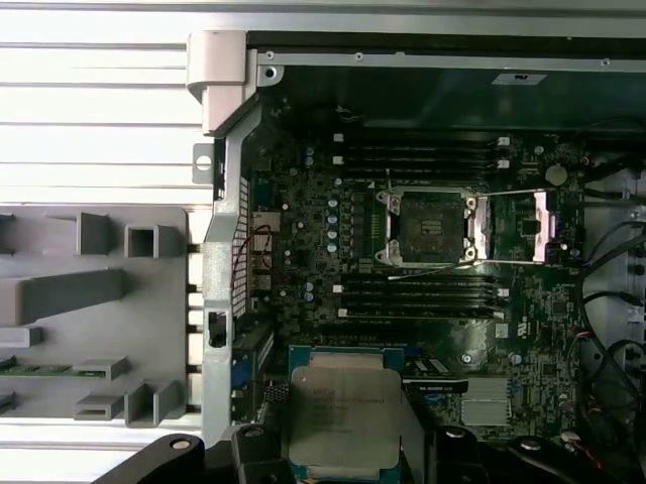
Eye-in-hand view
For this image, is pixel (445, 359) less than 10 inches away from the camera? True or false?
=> False
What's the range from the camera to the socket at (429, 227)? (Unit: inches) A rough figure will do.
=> 15 inches or so.
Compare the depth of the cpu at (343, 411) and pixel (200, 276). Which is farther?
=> It would be pixel (200, 276).
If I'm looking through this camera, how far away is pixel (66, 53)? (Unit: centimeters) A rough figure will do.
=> Pixel (66, 53) sits about 40 centimeters away.
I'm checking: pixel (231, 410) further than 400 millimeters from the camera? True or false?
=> False
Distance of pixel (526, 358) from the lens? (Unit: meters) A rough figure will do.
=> Roughly 0.37 meters.
